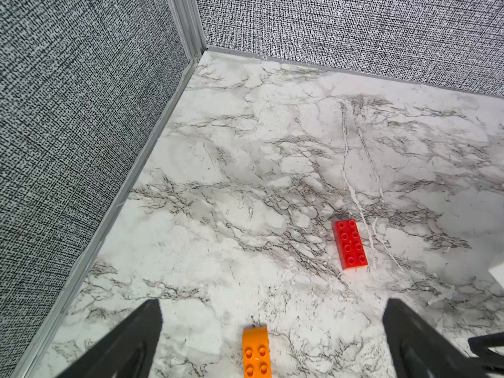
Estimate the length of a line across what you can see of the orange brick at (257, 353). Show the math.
Physical size ≈ 3.1 cm
Edge pixels: (242, 355), (269, 353)
Apparent size = √((269 - 242)² + (355 - 353)²) = 27 px
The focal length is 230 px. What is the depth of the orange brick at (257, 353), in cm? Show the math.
Depth = focal length × physical size / apparent size = 230 × 3.1 / 27 = 26.4 cm
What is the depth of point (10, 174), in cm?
28.8
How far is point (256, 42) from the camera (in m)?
0.54
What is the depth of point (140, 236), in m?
0.35
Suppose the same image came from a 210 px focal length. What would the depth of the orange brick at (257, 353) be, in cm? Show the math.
Depth = focal length × physical size / apparent size = 210 × 3.1 / 27 = 24.1 cm
